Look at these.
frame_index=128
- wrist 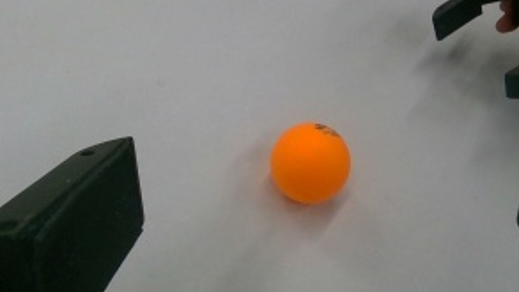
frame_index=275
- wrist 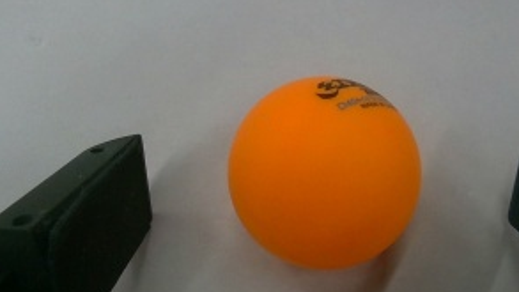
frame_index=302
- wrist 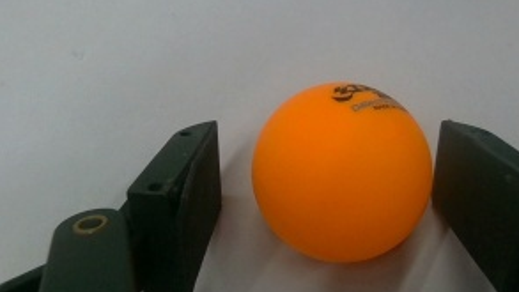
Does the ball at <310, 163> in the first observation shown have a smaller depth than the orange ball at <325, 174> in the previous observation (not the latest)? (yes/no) no
